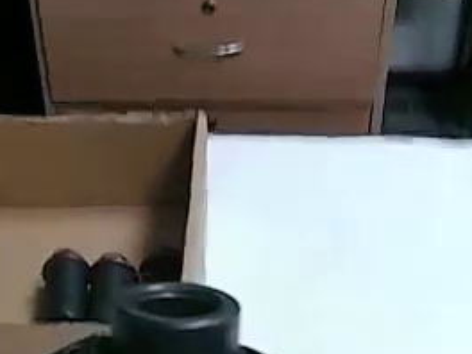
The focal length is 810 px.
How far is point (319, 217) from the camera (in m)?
0.365
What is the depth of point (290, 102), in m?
1.005
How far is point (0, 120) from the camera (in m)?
0.359
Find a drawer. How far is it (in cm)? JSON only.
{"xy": [238, 36], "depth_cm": 97.0}
